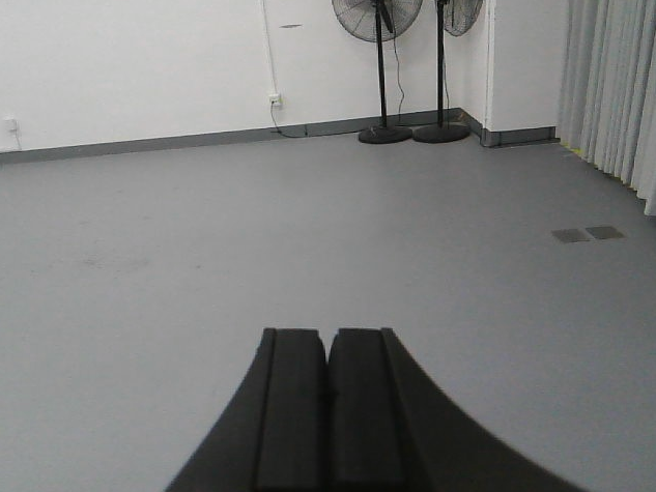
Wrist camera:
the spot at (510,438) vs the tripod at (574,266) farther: Not in frame
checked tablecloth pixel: Not in this picture
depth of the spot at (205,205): 9.2 ft
